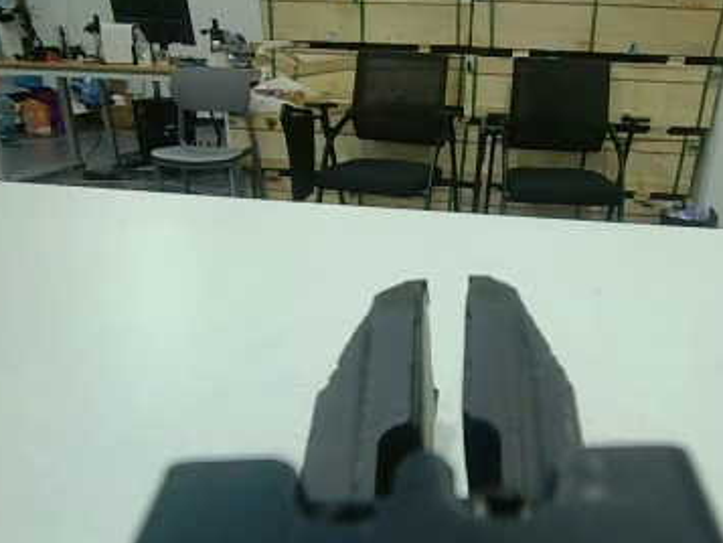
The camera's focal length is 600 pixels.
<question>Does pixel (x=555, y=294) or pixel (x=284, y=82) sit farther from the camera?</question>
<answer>pixel (x=284, y=82)</answer>
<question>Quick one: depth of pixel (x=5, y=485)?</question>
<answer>9.9 inches</answer>
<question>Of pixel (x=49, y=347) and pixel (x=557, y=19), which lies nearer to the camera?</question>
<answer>pixel (x=49, y=347)</answer>
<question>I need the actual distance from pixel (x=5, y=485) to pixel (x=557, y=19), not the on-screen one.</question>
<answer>109.7 inches</answer>
